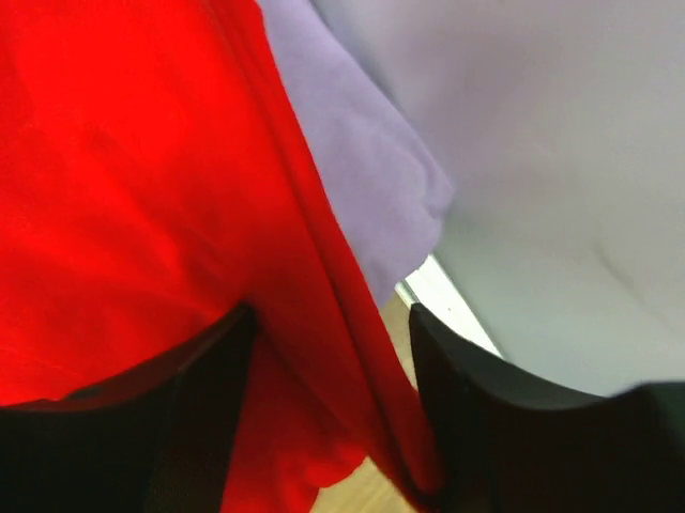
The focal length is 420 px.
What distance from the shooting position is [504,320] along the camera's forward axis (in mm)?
243

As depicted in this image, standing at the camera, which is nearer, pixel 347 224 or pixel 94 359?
pixel 94 359

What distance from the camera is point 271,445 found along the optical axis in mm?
146

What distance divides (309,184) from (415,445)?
0.276ft

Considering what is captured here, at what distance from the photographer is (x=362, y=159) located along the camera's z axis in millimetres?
198

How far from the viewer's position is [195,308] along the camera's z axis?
0.142m

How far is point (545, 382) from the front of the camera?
81 mm

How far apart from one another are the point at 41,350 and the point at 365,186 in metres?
0.140

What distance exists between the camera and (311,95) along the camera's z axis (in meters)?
0.188

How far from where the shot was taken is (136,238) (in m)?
0.140

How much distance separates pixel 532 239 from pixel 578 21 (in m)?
0.093

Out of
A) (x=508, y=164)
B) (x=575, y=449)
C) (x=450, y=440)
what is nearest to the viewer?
(x=575, y=449)

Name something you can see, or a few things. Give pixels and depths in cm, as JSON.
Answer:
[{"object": "pale lavender t-shirt", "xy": [353, 149], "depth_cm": 19.7}]

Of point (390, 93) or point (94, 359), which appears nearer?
point (94, 359)

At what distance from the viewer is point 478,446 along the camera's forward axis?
6.8cm

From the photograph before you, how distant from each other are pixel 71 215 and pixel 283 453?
4.25 inches

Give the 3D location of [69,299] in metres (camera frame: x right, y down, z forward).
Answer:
(-0.088, 0.013, 0.133)

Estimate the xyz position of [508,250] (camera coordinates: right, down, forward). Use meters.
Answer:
(0.077, -0.004, 0.197)
